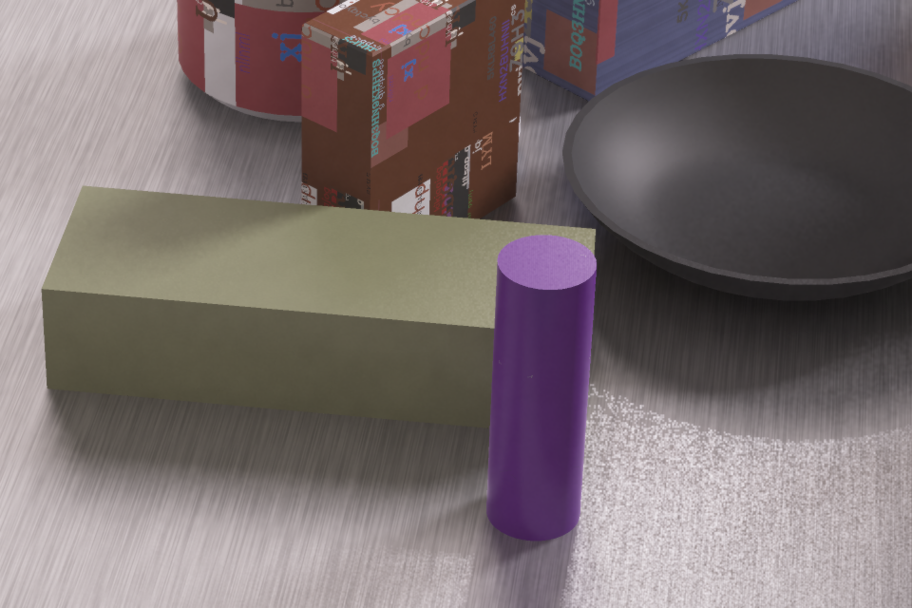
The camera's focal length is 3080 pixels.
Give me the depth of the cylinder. 837 mm.
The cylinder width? 26 mm.
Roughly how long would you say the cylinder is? 90 mm.
